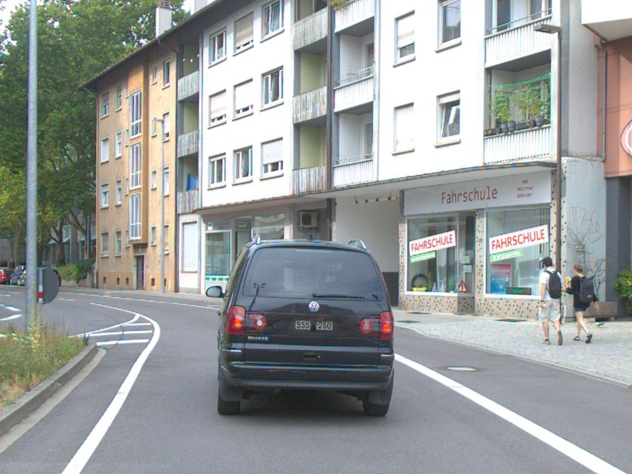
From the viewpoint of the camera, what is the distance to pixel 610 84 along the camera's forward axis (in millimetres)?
24989

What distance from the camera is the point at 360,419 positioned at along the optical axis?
30.6 ft

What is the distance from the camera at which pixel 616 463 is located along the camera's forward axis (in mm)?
7665

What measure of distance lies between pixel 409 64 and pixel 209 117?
58.2 ft

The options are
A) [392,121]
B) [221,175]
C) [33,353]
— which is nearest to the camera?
[33,353]

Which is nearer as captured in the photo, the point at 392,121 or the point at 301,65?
the point at 392,121

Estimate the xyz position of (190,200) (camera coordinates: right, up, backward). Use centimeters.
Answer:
(-628, 172, -4886)

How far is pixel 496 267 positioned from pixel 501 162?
11.3ft

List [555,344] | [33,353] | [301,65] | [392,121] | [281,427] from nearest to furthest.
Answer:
[281,427] < [33,353] < [555,344] < [392,121] < [301,65]

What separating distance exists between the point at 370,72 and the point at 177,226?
59.3 feet

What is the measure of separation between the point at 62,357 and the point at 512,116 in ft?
55.0

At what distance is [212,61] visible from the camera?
47.1m

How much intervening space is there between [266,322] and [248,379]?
1.70 ft

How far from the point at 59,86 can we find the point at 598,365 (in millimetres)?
60624

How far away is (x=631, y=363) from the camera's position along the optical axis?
50.9 ft

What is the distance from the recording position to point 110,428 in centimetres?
853

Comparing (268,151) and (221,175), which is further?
(221,175)

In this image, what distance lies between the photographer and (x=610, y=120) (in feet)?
82.0

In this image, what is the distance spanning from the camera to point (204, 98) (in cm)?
4765

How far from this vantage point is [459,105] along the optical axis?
30708mm

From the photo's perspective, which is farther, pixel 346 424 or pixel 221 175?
pixel 221 175

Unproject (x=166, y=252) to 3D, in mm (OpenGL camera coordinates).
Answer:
(-7922, -786, -51673)

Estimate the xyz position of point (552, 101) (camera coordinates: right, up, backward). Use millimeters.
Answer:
(6248, 3397, -25272)
